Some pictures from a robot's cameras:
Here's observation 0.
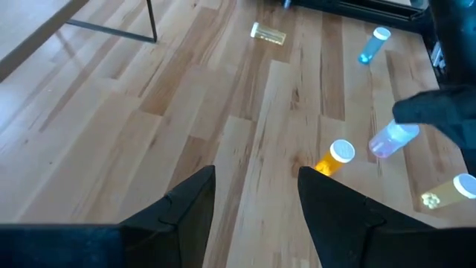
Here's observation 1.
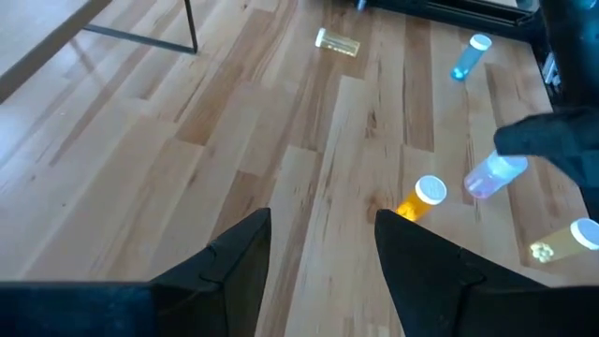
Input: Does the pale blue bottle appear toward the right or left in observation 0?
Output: right
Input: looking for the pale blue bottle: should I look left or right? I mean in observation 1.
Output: right
